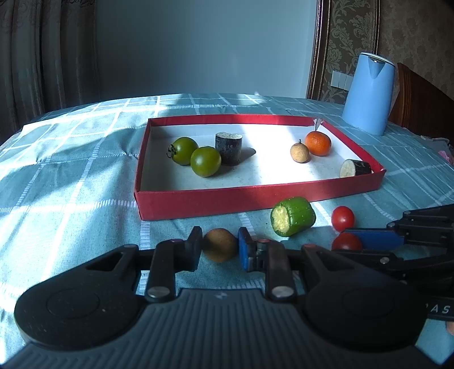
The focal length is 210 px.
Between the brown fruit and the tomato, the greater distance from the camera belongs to the tomato.
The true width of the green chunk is 1.6 inches.
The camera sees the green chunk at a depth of 6.6 inches.
